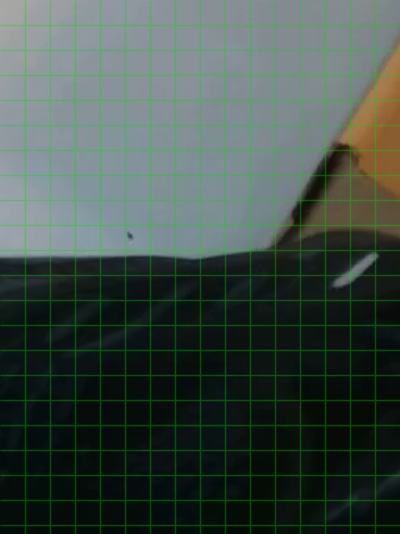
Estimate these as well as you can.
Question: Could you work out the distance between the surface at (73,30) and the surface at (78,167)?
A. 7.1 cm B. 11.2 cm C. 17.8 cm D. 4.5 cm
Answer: A

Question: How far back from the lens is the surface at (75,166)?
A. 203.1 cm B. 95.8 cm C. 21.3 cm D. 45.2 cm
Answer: D

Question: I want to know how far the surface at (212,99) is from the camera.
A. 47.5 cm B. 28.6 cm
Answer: A

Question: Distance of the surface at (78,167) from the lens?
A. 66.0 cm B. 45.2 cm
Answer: B

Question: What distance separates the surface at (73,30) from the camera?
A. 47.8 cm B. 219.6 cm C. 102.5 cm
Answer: A

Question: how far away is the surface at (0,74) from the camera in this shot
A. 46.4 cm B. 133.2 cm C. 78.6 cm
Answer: A

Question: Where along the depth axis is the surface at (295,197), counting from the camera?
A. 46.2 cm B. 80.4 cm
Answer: A

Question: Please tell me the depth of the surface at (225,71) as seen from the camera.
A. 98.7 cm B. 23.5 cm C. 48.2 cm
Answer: C

